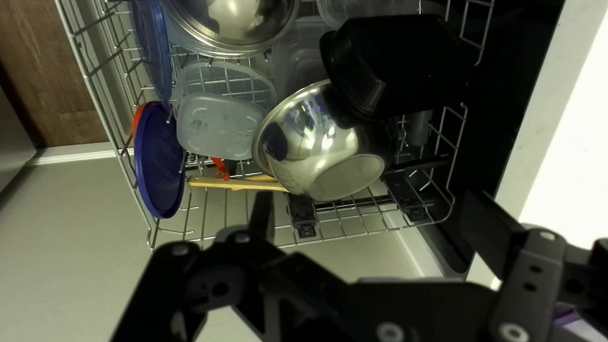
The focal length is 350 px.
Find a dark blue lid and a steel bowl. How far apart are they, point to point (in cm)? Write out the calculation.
Dark blue lid: pixel (159, 151), depth ≈ 53.9 cm
Steel bowl: pixel (235, 25), depth ≈ 46.9 cm
Difference across the image ≈ 21.1 cm
Depth difference = 53.9 − 46.9 = 7.0 cm
Distance = √(difference across the image² + depth difference²) = √(21.1² + 7.0²) = 22.2 cm
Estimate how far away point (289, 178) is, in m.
0.580
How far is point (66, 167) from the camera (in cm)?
109.0
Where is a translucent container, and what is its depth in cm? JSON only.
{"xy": [298, 69], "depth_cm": 51.9}
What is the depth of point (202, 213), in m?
0.738
